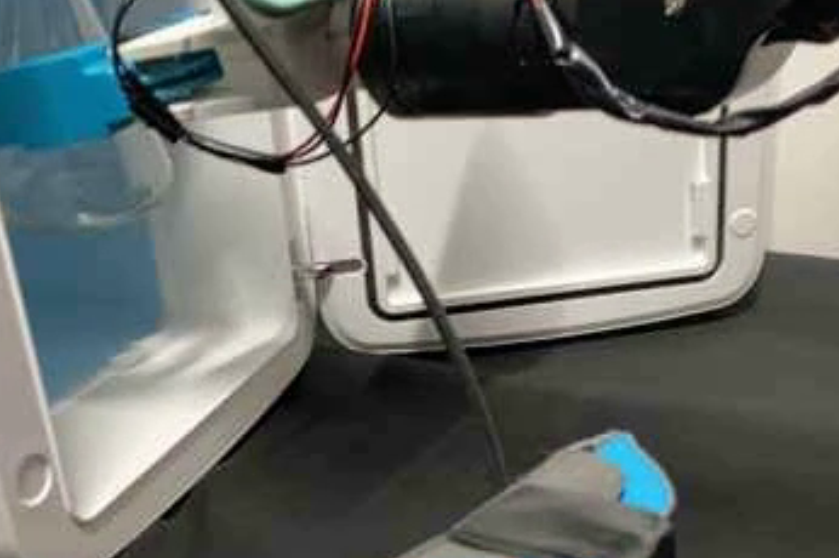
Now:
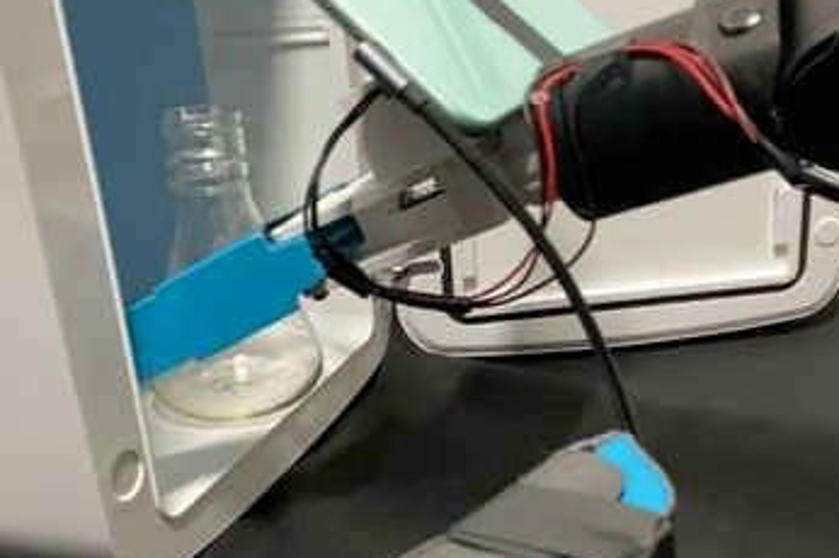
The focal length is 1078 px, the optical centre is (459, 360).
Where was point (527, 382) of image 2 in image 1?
[452, 377]
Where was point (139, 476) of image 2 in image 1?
[47, 480]
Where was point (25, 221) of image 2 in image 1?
out of view
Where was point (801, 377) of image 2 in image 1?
[719, 365]
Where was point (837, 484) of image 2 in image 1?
[751, 468]
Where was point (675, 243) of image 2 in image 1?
[596, 237]
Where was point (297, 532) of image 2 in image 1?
[215, 533]
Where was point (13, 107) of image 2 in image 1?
out of view
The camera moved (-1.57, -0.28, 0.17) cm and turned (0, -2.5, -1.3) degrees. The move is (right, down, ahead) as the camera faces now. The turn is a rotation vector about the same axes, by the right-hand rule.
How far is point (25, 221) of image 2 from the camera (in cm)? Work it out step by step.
Same point in image 1: out of view, so can't triangulate
Depth ~ 34.6 cm
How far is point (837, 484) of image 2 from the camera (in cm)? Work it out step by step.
Same point in image 1: (751, 468)
Lens distortion: small
Corrected for the turn = (751, 468) rotated by (0, 2.5, 1.3) degrees = (800, 477)
Shift in x = 800 - 837 = -37 px
Pixels from centre = 800 - 459 = 341 px
Depth = (focal length * move right - pixels from centre * move ahead) / shift = (1078 * (-1.57) - 341 * 0.17) / (-37) = (-1692.46 - 57.97) / (-37) = -1750.43 / (-37) = 47.3 cm
